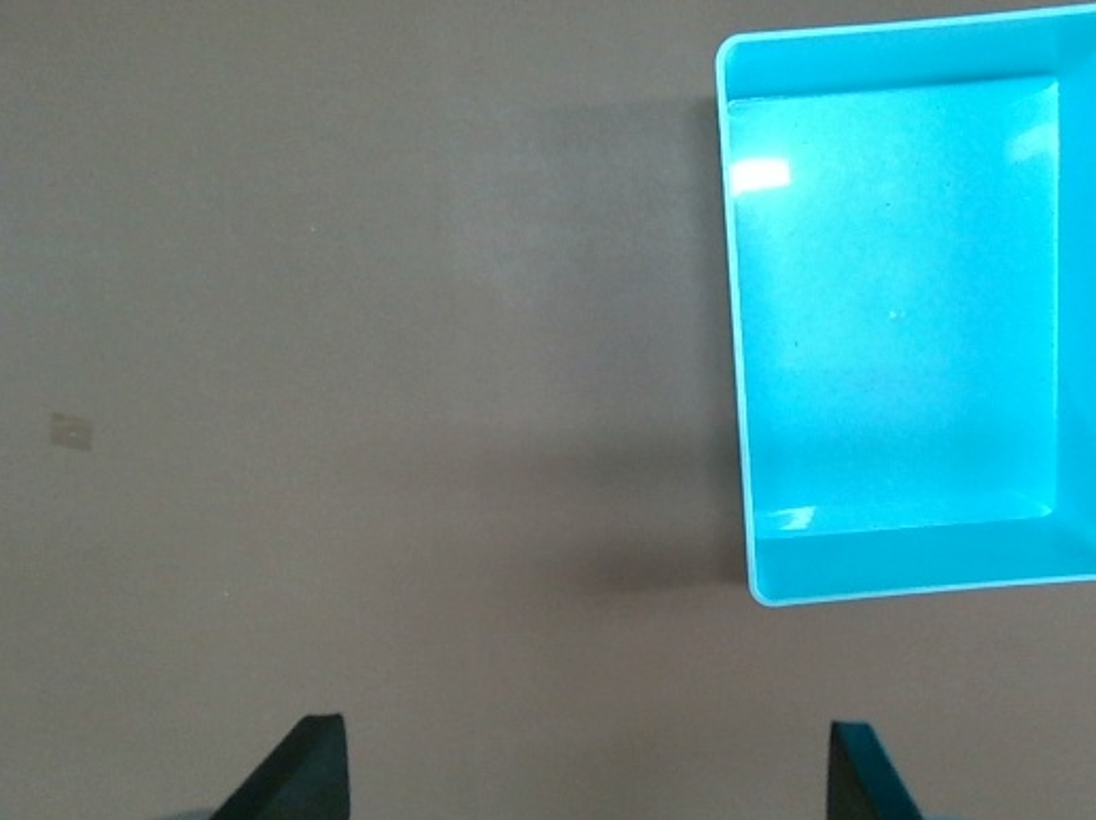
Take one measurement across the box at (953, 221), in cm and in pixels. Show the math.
Real size ≈ 31.8 cm
Opposite edges: (940, 22), (977, 588)
Apparent size = √((977 - 940)² + (588 - 22)²) = 567 px
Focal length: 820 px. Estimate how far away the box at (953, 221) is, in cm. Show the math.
Depth = focal length × real size / apparent size = 820 × 31.8 / 567 = 46.0 cm
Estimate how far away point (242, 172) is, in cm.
53.8
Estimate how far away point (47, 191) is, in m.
0.541
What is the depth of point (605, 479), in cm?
57.1
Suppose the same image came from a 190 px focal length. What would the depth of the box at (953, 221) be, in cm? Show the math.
Depth = focal length × real size / apparent size = 190 × 31.8 / 567 = 10.7 cm
